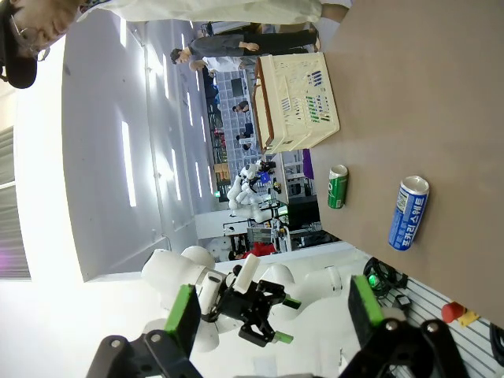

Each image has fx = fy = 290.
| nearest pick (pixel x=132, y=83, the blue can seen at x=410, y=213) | blue can seen at x=410, y=213 |
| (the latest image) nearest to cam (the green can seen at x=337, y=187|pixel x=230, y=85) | green can seen at x=337, y=187 |
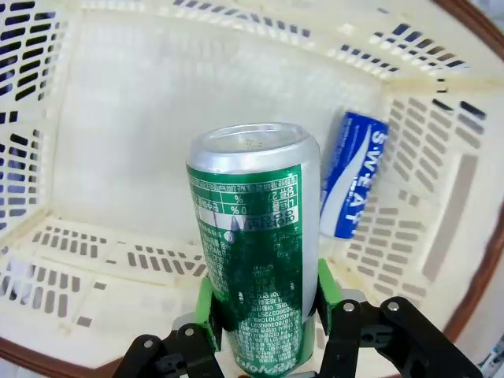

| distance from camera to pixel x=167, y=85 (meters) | 0.27 |
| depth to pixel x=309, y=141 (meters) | 0.09 |
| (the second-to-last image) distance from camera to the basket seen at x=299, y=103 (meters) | 0.77 |
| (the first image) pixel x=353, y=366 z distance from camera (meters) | 0.08 |
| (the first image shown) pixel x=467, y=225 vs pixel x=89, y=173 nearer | pixel x=467, y=225 |
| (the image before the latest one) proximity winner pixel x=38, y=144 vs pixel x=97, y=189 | pixel x=38, y=144 |
